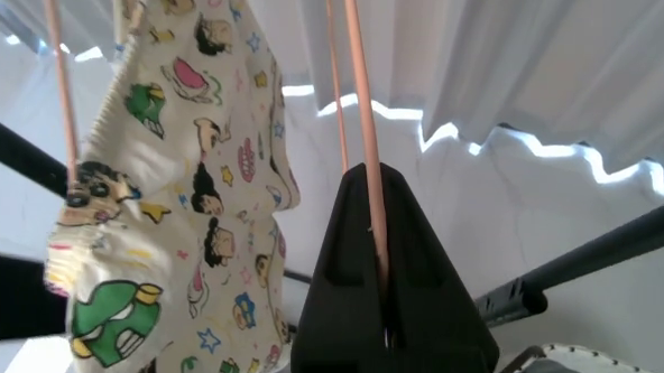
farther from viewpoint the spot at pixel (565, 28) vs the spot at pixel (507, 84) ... the spot at pixel (507, 84)
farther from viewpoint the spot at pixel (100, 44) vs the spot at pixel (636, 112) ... the spot at pixel (100, 44)
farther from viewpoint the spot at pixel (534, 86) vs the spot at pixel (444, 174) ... the spot at pixel (444, 174)
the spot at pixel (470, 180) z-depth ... 117.9 cm
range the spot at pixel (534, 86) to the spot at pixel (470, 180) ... 33.7 cm
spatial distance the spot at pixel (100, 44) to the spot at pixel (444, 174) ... 135.7 cm
